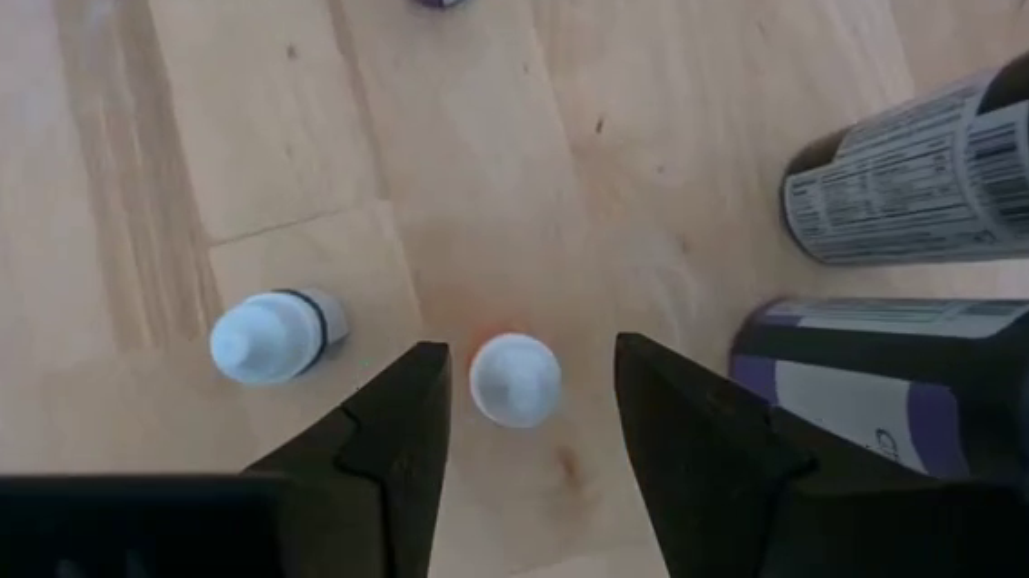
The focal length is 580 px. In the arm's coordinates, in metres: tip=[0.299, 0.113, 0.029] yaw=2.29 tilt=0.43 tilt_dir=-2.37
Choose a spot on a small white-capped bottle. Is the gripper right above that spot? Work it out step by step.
Small white-capped bottle: at (276, 332)
Spot straight below the gripper: (534, 351)
Error right in the image ≈ -0.046 m
Error up in the image ≈ 0.003 m
Image right, in the arm's axes = (cos(yaw), sin(yaw)) = (cos(2.29), sin(2.29)) = (-0.659, 0.752)
Image up, in the arm's axes = (-sin(yaw), cos(yaw)) = (-0.752, -0.659)
Move = error right · image right + error up · image up = -0.046 · (-0.659, 0.752) + 0.003 · (-0.752, -0.659) = (0.028, -0.037) m
New position = tip + move = (0.299, 0.113) + (0.028, -0.037) = (0.327, 0.076) m
Distance to move = √(0.028² + (-0.037)²) = 0.046 m
Lined up (within 0.02 m)? 0.046 ≥ 0.02, so no
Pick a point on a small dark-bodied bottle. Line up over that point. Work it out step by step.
Small dark-bodied bottle: at (919, 187)
Spot straight below the gripper: (534, 351)
Error right in the image ≈ 0.072 m
Error up in the image ≈ 0.030 m
Image right, in the arm's axes = (cos(yaw), sin(yaw)) = (cos(2.29), sin(2.29)) = (-0.659, 0.752)
Image up, in the arm's axes = (-sin(yaw), cos(yaw)) = (-0.752, -0.659)
Move = error right · image right + error up · image up = 0.072 · (-0.659, 0.752) + 0.030 · (-0.752, -0.659) = (-0.070, 0.034) m
New position = tip + move = (0.299, 0.113) + (-0.070, 0.034) = (0.229, 0.147) m
Distance to move = √((-0.070)² + 0.034²) = 0.078 m
Lined up before the move (within 0.02 m)? 0.078 ≥ 0.02, so no
